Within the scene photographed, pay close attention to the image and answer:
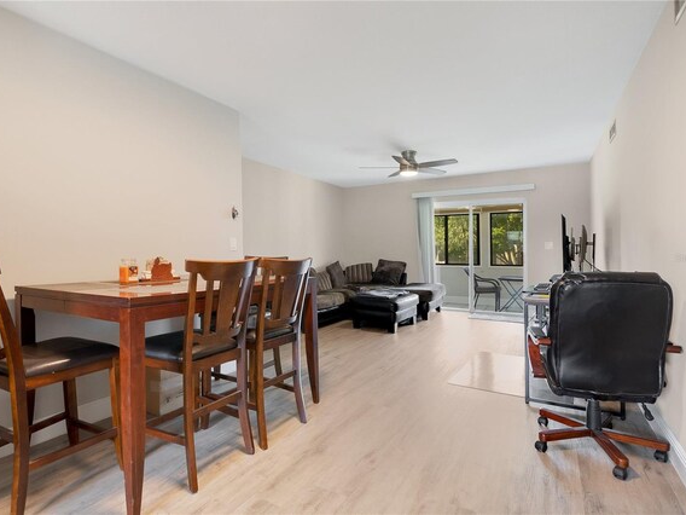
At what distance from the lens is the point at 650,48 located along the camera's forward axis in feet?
7.93

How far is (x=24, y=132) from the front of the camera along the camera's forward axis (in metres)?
2.11

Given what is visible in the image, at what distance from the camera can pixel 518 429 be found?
236 cm

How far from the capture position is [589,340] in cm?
190

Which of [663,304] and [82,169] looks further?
[82,169]

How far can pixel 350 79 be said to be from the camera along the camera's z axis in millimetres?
2925

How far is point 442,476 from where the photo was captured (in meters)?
1.88

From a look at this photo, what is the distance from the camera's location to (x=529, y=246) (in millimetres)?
6402

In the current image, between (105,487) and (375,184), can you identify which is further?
(375,184)

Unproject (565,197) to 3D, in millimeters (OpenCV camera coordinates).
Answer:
(3451, -928, 6113)

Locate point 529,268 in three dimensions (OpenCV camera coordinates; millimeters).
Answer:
(3034, 186, 6402)

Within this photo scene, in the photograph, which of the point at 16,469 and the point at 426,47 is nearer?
the point at 16,469

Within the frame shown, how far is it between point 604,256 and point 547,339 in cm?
303

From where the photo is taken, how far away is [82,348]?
1799 millimetres

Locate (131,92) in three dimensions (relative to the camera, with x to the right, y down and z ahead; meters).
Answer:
(-1.47, -1.15, 2.65)

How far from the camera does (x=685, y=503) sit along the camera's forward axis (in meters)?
1.68

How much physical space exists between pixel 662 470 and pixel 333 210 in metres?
6.28

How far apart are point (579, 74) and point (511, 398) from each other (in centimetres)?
244

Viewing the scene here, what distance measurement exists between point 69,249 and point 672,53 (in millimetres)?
3496

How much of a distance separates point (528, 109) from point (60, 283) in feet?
12.9

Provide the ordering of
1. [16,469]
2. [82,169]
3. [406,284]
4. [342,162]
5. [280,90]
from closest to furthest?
[16,469]
[82,169]
[280,90]
[342,162]
[406,284]

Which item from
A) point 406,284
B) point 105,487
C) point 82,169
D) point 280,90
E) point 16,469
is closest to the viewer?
point 16,469

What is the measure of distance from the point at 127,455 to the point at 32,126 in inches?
73.6
